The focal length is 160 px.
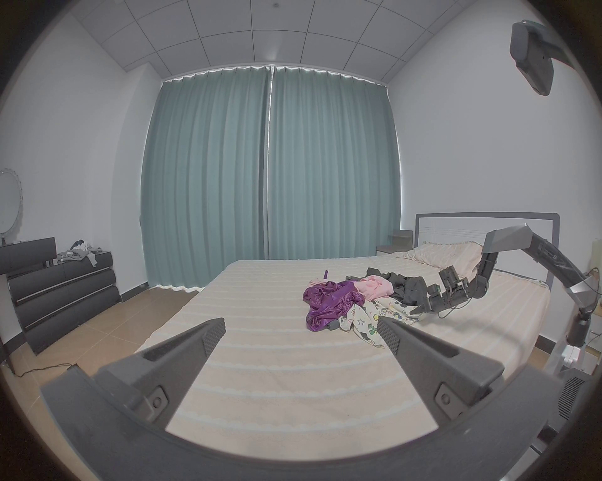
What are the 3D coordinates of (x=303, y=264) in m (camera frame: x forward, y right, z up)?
(1.336, 0.029, -0.197)

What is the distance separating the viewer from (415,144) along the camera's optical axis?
1.515m

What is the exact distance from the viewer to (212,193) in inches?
63.10

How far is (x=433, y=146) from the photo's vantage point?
1270 mm

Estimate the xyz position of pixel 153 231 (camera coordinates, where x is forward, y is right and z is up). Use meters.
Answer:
(1.535, -1.771, 0.110)

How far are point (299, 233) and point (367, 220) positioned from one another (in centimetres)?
85.6

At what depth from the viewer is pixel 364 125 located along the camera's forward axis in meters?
1.746

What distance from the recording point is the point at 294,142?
1.657m

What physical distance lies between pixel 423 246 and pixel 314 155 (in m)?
1.505

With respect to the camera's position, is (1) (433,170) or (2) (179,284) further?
(2) (179,284)

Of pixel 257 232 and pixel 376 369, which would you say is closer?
pixel 376 369

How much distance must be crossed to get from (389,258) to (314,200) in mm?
995

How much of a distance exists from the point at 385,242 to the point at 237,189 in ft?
6.334

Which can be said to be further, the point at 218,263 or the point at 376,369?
the point at 218,263

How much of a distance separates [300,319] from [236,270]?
0.788 meters

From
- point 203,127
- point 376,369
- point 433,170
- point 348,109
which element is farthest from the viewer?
point 348,109

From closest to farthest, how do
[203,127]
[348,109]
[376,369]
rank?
[376,369], [203,127], [348,109]

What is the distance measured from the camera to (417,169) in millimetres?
1565

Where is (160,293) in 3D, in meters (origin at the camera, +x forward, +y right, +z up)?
(1.531, -1.695, -0.647)

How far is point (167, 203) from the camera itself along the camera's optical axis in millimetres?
1534

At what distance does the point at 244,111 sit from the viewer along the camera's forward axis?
1.525 m

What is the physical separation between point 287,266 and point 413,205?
1.653m

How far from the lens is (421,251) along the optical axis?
1.261 meters
